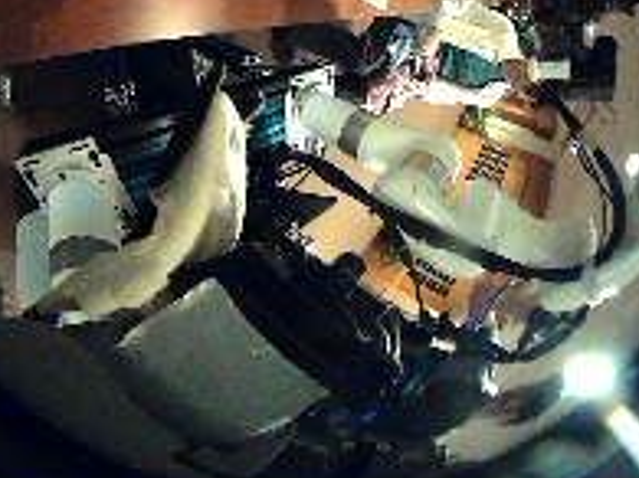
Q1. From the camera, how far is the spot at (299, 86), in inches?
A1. 16.4 inches.

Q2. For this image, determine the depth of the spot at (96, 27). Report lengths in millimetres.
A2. 125 millimetres.

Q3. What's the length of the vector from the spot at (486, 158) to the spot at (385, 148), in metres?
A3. 5.942 metres.

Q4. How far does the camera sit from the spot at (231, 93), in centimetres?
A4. 34.7 centimetres.

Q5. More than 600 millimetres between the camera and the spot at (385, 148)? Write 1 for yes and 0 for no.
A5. 0

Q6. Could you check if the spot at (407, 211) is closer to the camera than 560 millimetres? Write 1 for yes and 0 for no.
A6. 1

